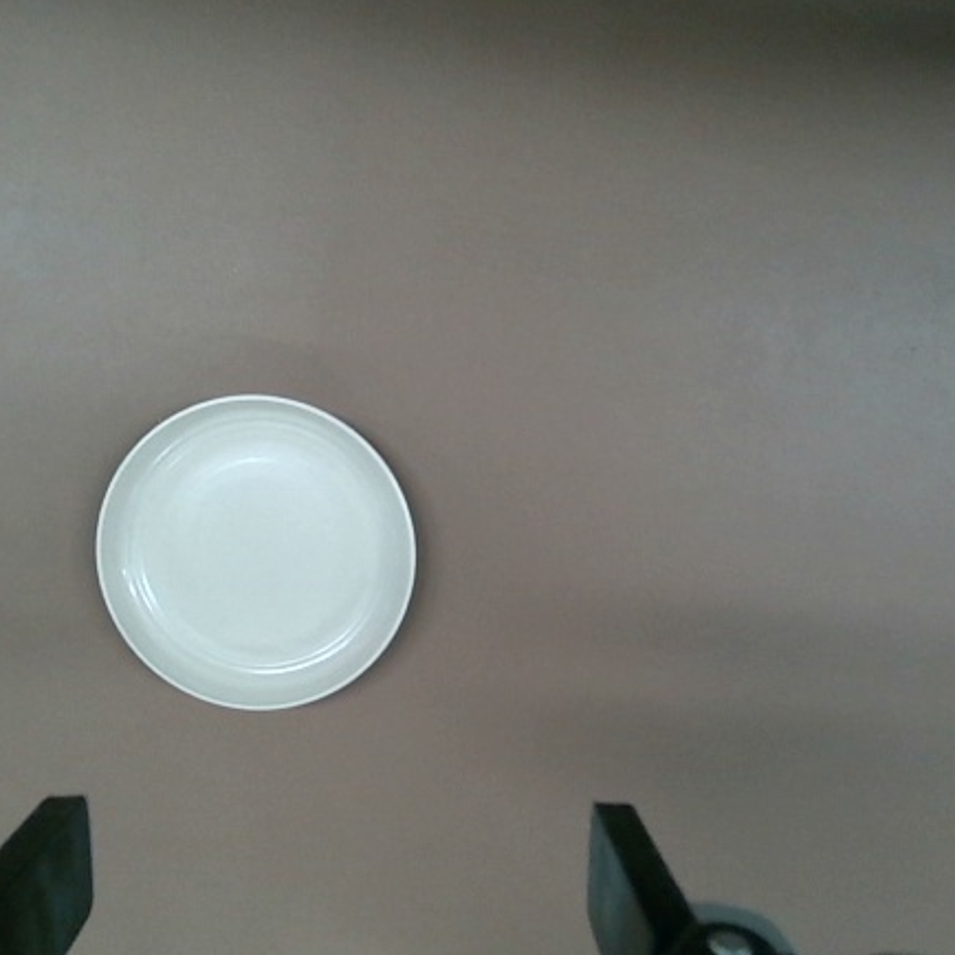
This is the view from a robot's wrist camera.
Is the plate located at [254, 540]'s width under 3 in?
no
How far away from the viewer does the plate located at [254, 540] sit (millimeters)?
548 mm
